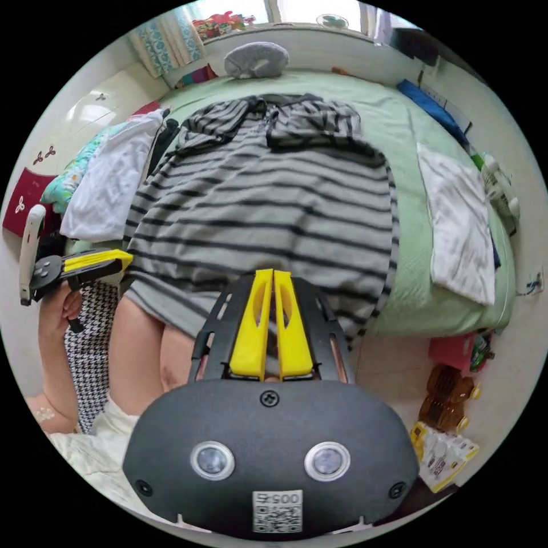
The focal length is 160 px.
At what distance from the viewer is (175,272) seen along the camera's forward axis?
0.23 metres

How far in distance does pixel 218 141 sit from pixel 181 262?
0.914 feet

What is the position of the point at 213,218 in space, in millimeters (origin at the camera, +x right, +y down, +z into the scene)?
(-98, -92, 231)

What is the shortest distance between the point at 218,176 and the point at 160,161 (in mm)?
235

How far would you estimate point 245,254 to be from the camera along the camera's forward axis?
0.705ft

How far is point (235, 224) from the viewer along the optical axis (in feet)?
0.73

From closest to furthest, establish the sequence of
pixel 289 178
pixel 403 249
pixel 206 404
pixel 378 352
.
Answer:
pixel 206 404
pixel 403 249
pixel 289 178
pixel 378 352

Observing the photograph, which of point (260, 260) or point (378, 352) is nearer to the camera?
point (260, 260)

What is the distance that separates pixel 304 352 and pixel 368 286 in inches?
6.53

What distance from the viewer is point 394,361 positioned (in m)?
0.53

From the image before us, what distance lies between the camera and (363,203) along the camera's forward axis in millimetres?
203

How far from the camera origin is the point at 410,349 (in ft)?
1.75

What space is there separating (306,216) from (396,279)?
15.3cm

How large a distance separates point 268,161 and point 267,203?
0.10 metres

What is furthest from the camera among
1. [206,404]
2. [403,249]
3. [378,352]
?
[378,352]

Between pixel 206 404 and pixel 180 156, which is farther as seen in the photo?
pixel 180 156

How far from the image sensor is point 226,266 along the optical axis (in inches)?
8.57

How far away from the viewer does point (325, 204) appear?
8.30 inches

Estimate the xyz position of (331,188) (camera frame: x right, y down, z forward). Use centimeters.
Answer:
(8.7, -13.8, 21.5)

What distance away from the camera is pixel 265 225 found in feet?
0.71

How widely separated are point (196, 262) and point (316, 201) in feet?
0.66

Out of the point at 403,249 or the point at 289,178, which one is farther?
the point at 289,178

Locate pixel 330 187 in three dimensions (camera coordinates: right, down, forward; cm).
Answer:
(8.4, -13.9, 21.6)
